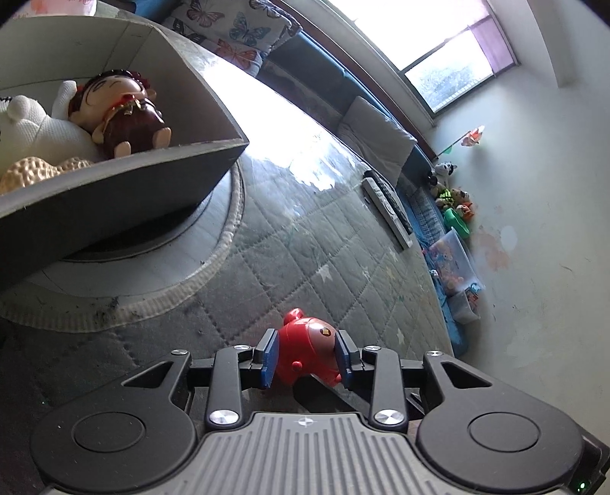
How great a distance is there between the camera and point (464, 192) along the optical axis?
2009 millimetres

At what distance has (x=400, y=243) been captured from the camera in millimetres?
516

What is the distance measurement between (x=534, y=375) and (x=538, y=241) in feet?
3.02

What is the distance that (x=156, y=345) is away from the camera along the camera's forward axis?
0.14 metres

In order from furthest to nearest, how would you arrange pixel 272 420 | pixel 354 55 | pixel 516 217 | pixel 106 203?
pixel 354 55 > pixel 516 217 > pixel 106 203 > pixel 272 420

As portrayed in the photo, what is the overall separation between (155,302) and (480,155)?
2664 millimetres

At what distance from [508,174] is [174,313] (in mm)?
2477

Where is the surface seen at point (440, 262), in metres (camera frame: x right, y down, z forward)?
(0.889, -0.037, 1.739)

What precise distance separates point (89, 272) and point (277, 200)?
20.1cm

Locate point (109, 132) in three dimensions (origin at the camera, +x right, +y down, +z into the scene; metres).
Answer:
(-0.115, -0.079, 0.121)

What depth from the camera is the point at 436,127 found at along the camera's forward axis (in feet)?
8.20

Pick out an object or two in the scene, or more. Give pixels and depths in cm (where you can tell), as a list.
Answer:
- brown-haired doll [118,114]: 11.9 cm
- white plush [34,125]
- grey cardboard container [125,179]: 10.3 cm

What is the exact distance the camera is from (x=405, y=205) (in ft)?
6.74

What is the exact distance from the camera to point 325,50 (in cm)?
146.3

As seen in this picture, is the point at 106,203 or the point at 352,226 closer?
the point at 106,203

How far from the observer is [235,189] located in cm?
25.2

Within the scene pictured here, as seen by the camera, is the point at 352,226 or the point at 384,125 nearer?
the point at 352,226

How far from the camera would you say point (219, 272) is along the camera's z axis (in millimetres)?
196
